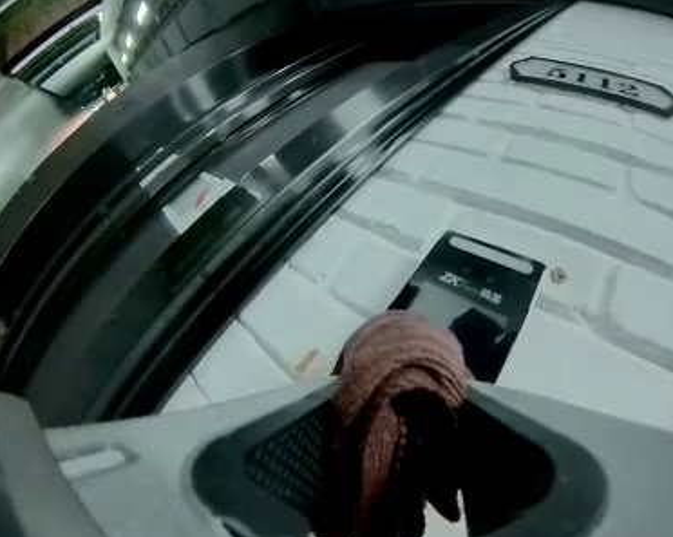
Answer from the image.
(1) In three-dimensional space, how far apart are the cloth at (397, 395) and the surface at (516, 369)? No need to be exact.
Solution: 102 millimetres
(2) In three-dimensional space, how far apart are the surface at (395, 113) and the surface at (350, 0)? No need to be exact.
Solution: 2527 millimetres
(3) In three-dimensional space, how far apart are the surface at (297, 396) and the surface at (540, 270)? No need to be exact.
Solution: 142 millimetres
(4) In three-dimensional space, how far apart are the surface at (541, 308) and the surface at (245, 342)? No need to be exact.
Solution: 215 millimetres
